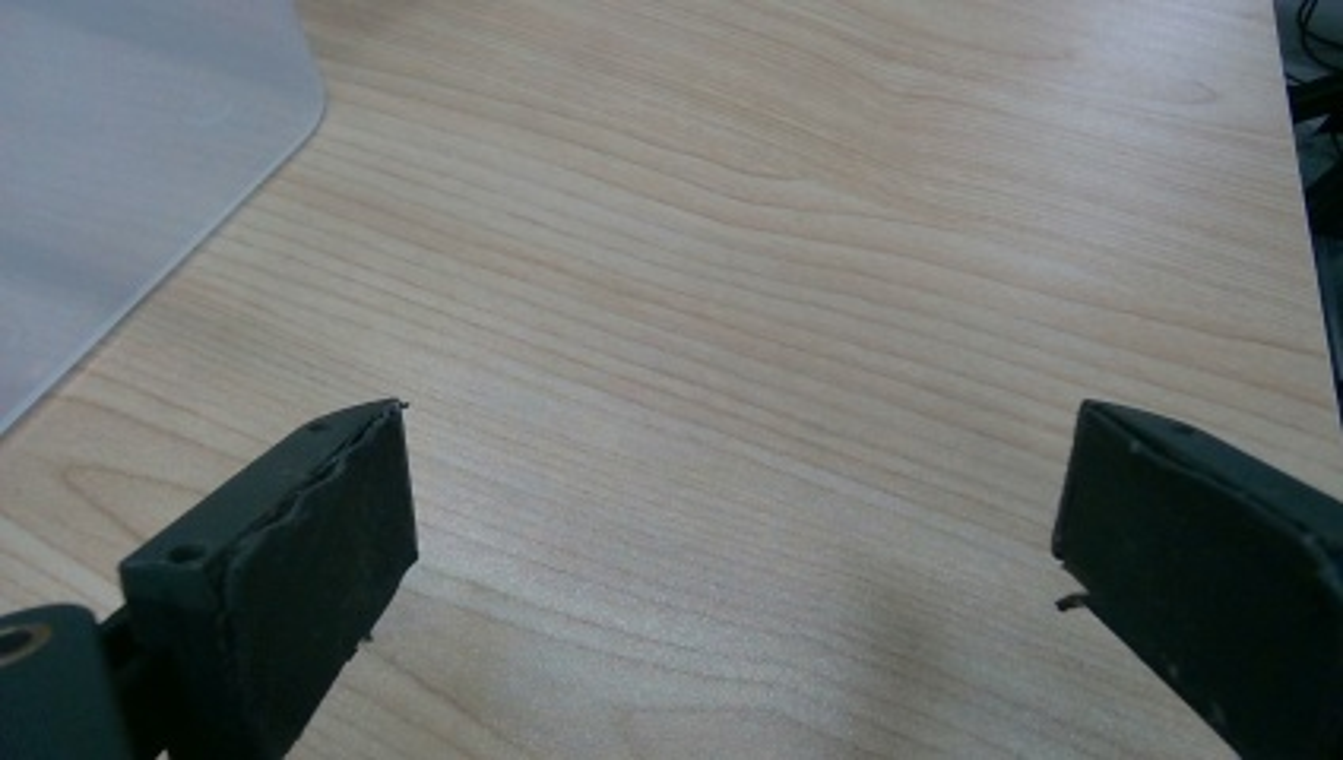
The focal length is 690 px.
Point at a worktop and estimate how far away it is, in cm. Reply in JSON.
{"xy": [825, 239], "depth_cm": 16.7}
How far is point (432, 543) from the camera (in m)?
0.122
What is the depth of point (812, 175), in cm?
17.8
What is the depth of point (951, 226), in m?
0.172
